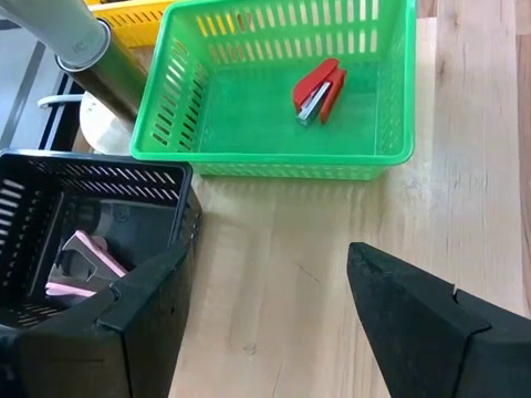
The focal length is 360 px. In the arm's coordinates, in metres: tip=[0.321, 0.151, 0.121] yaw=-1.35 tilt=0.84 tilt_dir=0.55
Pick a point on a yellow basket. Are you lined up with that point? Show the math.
Yellow basket: pixel (133, 17)
Going straight down, the gripper lands at: (330, 313)
Offset right in the image ≈ -0.117 m
Offset up in the image ≈ 0.214 m
Image right, in the arm's axes = (cos(yaw), sin(yaw)) = (cos(-1.35), sin(-1.35)) = (0.219, -0.976)
Image up, in the arm's axes = (-sin(yaw), cos(yaw)) = (0.976, 0.219)
Move = offset right × image right + offset up × image up = -0.117 × (0.219, -0.976) + 0.214 × (0.976, 0.219) = (0.183, 0.161) m
Goal = tip + move = (0.321, 0.151) + (0.183, 0.161) = (0.504, 0.312) m
Length of the move = √(0.183² + 0.161²) = 0.244 m
Lined up (within 0.02 m)? 0.244 ≥ 0.02, so no
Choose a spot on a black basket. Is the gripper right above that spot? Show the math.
Black basket: pixel (41, 182)
Going straight down, the gripper lands at: (330, 313)
Offset right in the image ≈ -0.202 m
Offset up in the image ≈ 0.099 m
Image right, in the arm's axes = (cos(yaw), sin(yaw)) = (cos(-1.35), sin(-1.35)) = (0.219, -0.976)
Image up, in the arm's axes = (-sin(yaw), cos(yaw)) = (0.976, 0.219)
Move = offset right × image right + offset up × image up = -0.202 × (0.219, -0.976) + 0.099 × (0.976, 0.219) = (0.052, 0.219) m
Goal = tip + move = (0.321, 0.151) + (0.052, 0.219) = (0.373, 0.370) m
Length of the move = √(0.052² + 0.219²) = 0.225 m
Lined up (within 0.02 m)? 0.225 ≥ 0.02, so no
